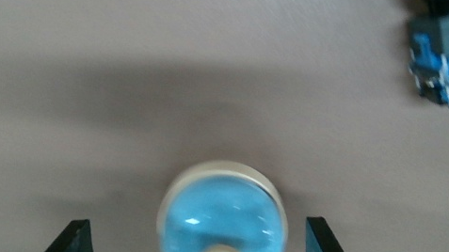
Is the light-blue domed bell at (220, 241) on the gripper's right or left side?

right

